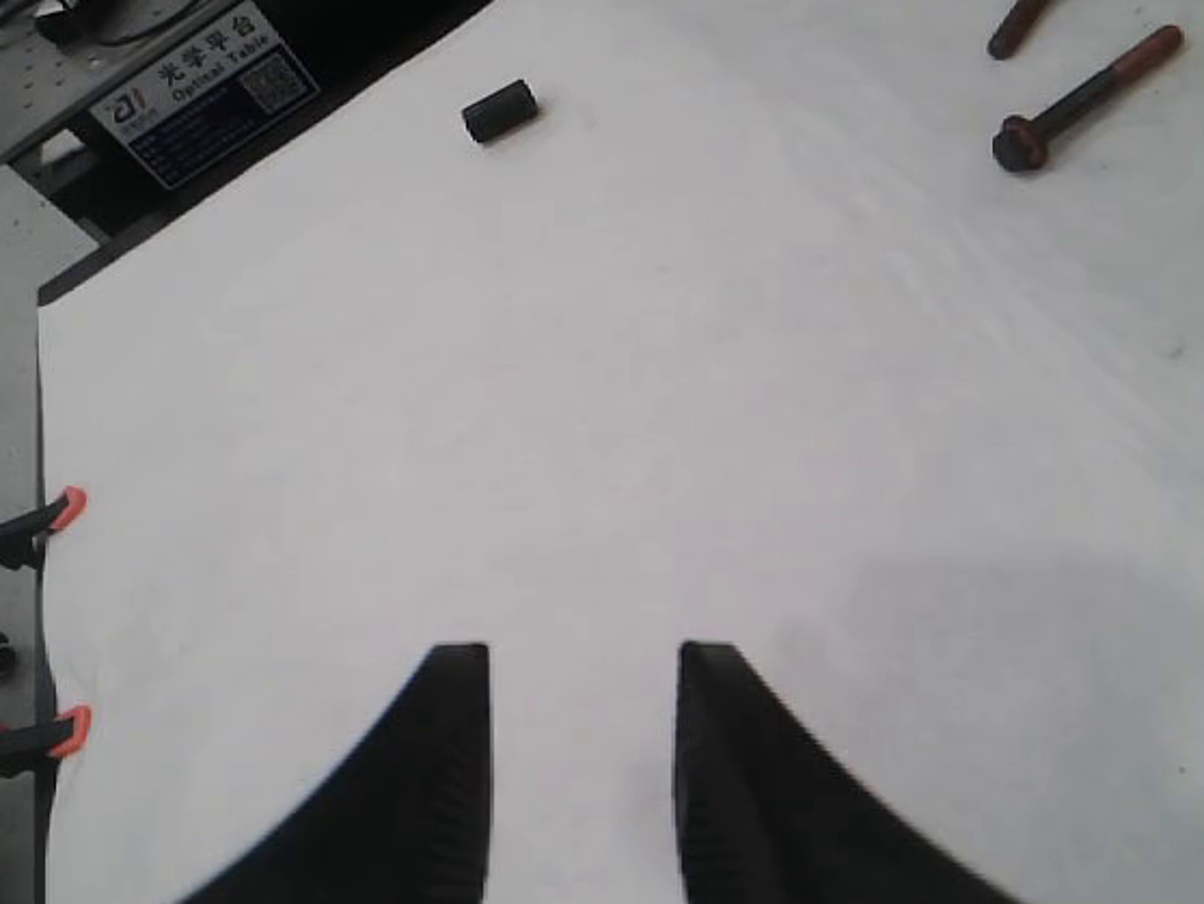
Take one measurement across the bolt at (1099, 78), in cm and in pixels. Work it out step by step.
Physical span ≈ 7.3 cm
Edges: (999, 163), (1159, 28)
Apparent span = √((1159 − 999)² + (163 − 28)²) = 209 px
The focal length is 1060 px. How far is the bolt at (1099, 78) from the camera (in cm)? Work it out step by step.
Distance = focal length × physical span ÷ apparent span = 1060 × 7.3 ÷ 209 = 37.0 cm
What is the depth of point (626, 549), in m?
0.368
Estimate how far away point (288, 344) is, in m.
0.516
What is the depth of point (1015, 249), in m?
0.363
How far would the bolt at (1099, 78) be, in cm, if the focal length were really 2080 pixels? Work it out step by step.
Distance = focal length × physical span ÷ apparent span = 2080 × 7.3 ÷ 209 = 72.7 cm
